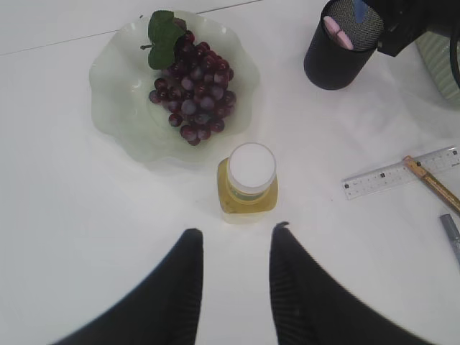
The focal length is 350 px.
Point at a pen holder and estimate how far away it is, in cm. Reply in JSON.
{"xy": [333, 66], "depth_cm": 46.1}
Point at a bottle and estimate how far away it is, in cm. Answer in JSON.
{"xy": [246, 174], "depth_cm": 27.8}
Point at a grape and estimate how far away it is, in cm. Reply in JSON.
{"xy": [175, 118], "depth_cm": 47.0}
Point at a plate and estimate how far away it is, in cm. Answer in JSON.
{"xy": [122, 78], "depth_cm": 49.4}
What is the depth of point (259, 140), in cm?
50.2
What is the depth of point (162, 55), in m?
0.448
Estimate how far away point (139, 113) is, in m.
0.501
